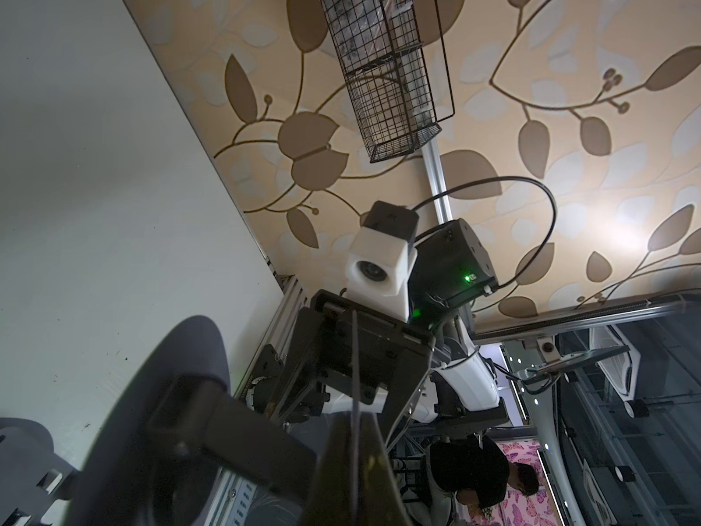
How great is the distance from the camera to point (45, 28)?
0.35 metres

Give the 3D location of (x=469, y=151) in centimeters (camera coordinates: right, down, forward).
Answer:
(23.7, -20.6, 57.8)

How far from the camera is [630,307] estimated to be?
0.68m

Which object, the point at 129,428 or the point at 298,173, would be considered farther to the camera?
the point at 298,173

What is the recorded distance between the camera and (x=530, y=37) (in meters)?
0.48

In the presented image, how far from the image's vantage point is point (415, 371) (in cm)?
19.9

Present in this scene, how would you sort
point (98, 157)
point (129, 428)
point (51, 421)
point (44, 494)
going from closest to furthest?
point (129, 428)
point (44, 494)
point (51, 421)
point (98, 157)

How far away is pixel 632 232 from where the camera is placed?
610mm

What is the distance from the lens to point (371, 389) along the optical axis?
24.1 centimetres

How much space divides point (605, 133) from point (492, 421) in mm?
521

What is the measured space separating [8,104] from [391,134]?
502mm

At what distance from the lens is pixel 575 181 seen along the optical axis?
576mm

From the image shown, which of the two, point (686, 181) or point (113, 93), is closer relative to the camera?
point (113, 93)

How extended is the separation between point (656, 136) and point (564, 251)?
0.24 metres

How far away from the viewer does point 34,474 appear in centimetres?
25.2

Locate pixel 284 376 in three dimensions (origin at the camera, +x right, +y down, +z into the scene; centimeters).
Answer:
(-4.4, 7.2, 19.8)

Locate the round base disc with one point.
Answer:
[149,409]

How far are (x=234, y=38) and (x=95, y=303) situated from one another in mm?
488
